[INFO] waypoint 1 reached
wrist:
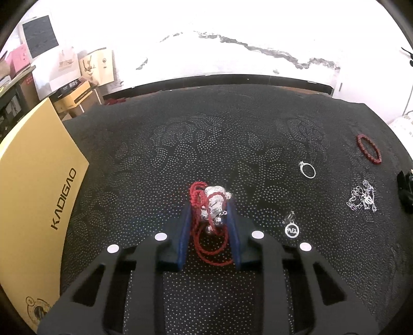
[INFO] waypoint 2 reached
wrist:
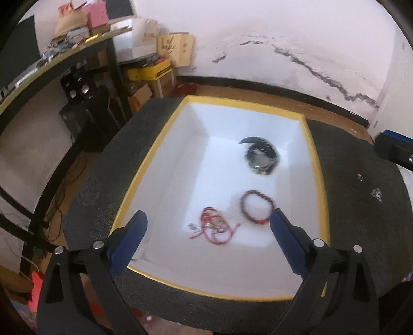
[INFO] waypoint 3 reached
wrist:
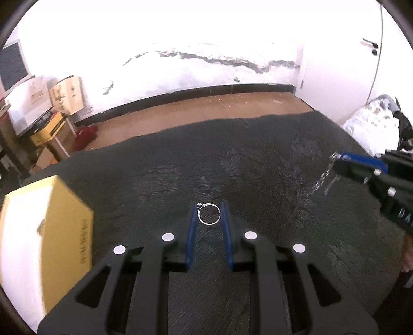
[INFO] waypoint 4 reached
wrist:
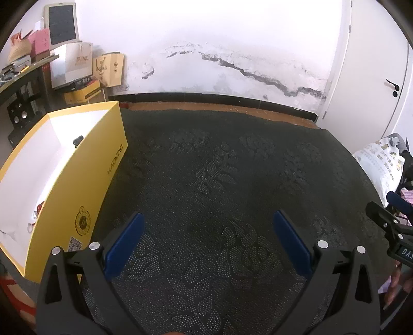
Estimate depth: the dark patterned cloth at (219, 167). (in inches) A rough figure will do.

12

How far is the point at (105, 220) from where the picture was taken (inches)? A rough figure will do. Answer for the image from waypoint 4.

8

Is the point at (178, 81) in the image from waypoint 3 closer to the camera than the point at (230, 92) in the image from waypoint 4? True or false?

true

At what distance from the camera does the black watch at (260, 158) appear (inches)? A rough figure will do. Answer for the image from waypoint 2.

12

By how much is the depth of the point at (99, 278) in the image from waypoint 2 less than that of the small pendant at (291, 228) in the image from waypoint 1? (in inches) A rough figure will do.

3

